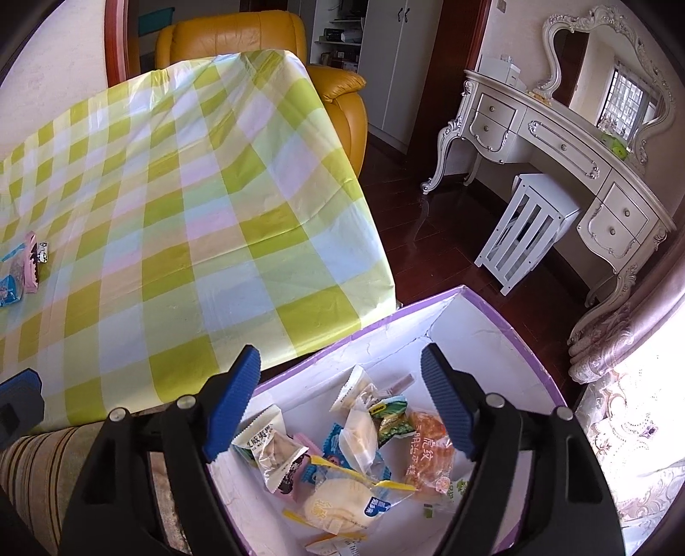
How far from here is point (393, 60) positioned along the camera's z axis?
1.393 m

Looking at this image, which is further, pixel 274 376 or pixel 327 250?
pixel 327 250

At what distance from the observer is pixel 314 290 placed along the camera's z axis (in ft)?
0.710

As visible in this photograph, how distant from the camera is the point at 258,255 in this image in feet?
0.762

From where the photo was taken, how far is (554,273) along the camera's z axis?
1.220 meters

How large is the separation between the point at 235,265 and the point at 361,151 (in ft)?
3.208

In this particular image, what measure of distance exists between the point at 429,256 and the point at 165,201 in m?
1.083

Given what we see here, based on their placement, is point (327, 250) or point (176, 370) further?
point (327, 250)

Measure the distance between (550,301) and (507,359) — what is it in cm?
122.2

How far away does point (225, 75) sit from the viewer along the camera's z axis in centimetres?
37.1

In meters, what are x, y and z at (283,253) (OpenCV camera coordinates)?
(-0.053, -0.026, 0.236)

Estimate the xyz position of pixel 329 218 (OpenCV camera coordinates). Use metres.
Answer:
(-0.011, -0.060, 0.244)

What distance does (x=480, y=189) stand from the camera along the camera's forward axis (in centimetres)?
153.5

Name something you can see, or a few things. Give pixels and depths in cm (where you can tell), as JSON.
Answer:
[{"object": "round white bun", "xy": [338, 507], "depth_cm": 17.1}, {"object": "orange cake pack", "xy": [430, 449], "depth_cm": 22.0}, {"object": "pink pack", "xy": [31, 261]}, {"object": "box", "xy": [505, 325], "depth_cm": 24.5}, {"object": "green candy", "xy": [392, 421], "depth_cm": 25.6}]

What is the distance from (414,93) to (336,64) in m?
1.182

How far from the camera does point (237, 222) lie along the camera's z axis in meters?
0.255

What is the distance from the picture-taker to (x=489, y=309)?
257 millimetres

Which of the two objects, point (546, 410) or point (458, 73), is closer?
point (546, 410)
